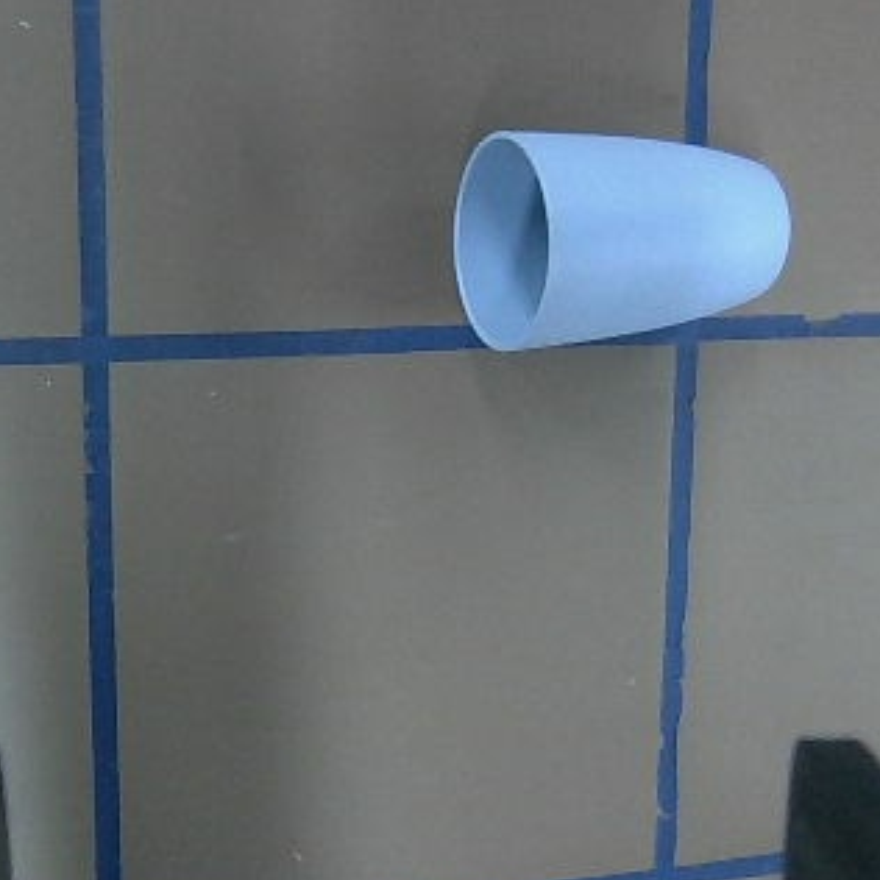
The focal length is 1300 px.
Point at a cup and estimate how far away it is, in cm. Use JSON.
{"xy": [586, 235], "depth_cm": 43.3}
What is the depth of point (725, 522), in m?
0.55
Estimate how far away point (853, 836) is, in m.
0.13
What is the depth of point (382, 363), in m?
0.50
